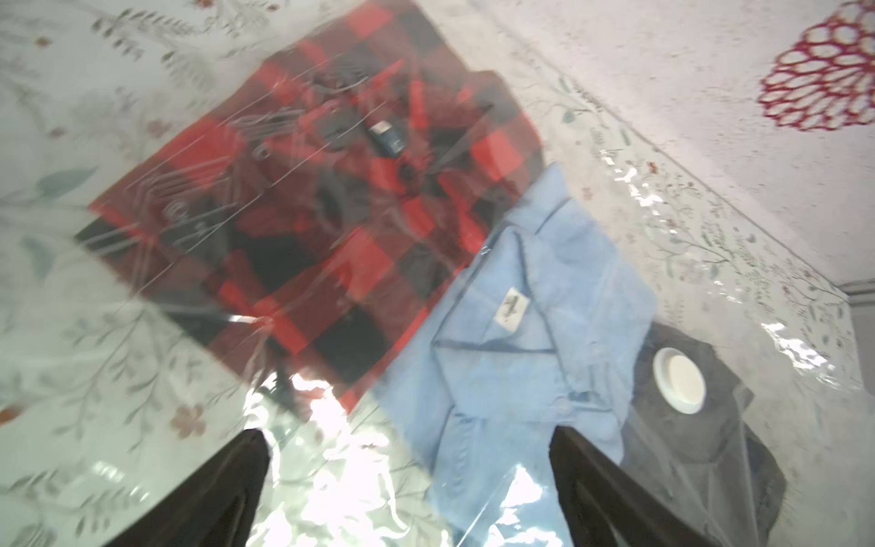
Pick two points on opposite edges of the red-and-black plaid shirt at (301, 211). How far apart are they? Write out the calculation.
Physical size ≈ 32.6 cm
Endpoints: (194, 338), (444, 43)
Apparent size = √((444 − 194)² + (338 − 43)²) = 387 px
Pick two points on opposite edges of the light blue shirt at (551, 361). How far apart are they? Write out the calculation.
Physical size ≈ 28.8 cm
Endpoints: (439, 509), (627, 263)
Apparent size = √((627 − 439)² + (509 − 263)²) = 310 px
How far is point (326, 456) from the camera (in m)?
0.20
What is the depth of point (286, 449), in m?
0.19
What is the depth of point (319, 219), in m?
0.22
